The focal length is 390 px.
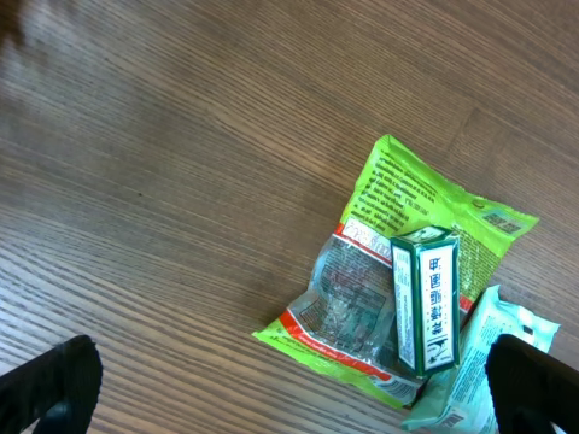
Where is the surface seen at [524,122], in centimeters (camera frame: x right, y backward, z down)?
(17.6, -28.8, -7.1)

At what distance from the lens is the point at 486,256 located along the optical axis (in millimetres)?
279

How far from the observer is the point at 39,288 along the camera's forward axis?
0.811ft

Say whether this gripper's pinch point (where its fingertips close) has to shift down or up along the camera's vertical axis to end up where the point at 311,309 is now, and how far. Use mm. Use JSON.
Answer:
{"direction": "down", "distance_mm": 26}

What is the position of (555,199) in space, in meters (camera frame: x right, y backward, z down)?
(0.211, -0.304, -0.014)

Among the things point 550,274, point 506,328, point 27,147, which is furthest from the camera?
point 550,274

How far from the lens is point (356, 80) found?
261mm

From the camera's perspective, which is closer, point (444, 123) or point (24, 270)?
point (24, 270)

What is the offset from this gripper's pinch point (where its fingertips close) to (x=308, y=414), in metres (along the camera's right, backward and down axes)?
(0.014, -0.202, 0.117)

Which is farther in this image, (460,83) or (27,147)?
(460,83)

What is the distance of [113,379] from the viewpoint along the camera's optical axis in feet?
0.872

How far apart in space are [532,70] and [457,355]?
212 millimetres

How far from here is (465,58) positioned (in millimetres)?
272

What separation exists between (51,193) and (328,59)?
0.193m

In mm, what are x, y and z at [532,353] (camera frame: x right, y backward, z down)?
(50, -79, 28)

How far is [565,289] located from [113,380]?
0.358m

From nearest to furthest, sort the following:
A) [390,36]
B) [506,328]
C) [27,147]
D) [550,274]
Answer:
[27,147] < [390,36] < [506,328] < [550,274]

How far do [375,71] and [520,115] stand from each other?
119mm

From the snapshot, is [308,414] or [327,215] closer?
[327,215]

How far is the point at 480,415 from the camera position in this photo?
0.945 ft

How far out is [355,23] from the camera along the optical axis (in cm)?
25.5

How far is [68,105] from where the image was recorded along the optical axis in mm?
233

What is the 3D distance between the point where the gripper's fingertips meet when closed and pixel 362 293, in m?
0.166

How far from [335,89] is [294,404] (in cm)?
23.0

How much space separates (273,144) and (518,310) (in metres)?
0.223

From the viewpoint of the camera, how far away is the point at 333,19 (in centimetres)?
25.2

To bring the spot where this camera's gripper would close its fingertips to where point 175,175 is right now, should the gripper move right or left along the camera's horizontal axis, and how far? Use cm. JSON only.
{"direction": "left", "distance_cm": 7.3}
